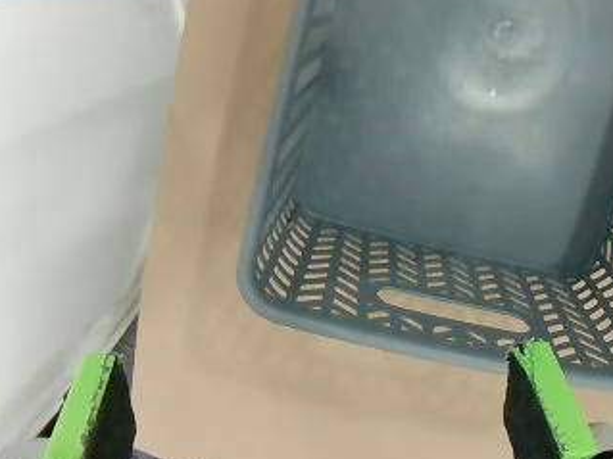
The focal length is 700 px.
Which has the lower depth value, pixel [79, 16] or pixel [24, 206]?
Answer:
Pixel [24, 206] is nearer the lens.
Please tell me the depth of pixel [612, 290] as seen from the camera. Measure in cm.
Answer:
Roughly 38.9 cm from the viewpoint.
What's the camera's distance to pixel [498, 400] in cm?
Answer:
The camera is 47.6 cm from pixel [498, 400].
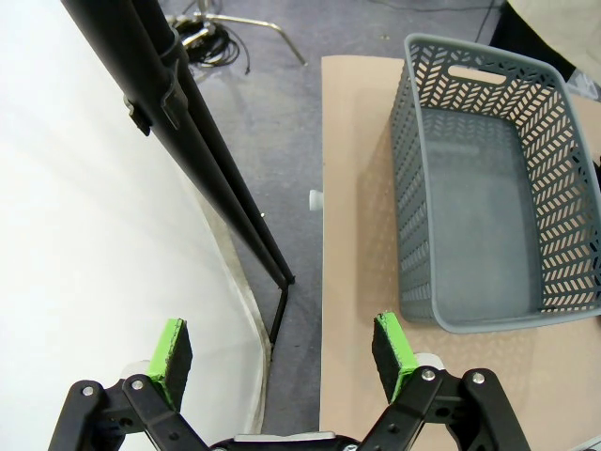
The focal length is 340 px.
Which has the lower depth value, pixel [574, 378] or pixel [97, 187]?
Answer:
Pixel [574, 378] is nearer the lens.
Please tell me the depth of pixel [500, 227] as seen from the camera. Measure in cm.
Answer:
Roughly 38.4 cm from the viewpoint.
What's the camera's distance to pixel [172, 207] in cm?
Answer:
The camera is 93.3 cm from pixel [172, 207].
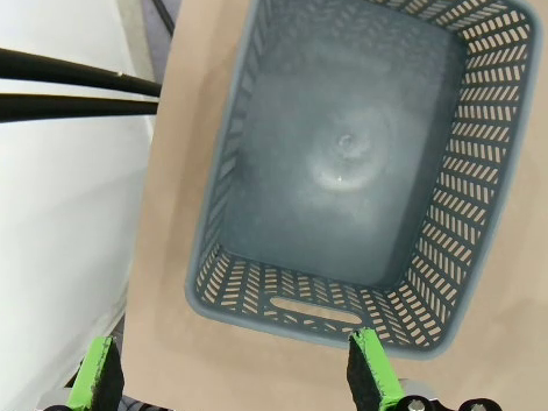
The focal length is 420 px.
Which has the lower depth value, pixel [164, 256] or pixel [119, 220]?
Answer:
Pixel [164, 256] is nearer the lens.
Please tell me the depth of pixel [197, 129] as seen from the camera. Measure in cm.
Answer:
Roughly 40.8 cm from the viewpoint.
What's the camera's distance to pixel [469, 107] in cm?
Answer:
The camera is 37.5 cm from pixel [469, 107].
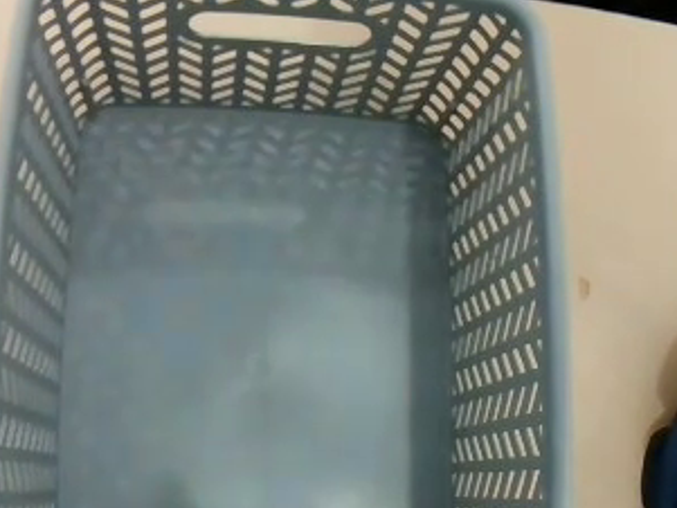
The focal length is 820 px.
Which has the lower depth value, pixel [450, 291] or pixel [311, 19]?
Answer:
Pixel [311, 19] is nearer the lens.
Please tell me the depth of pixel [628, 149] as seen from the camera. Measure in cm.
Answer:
Roughly 48.8 cm from the viewpoint.
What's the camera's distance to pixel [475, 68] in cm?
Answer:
The camera is 39.7 cm from pixel [475, 68].
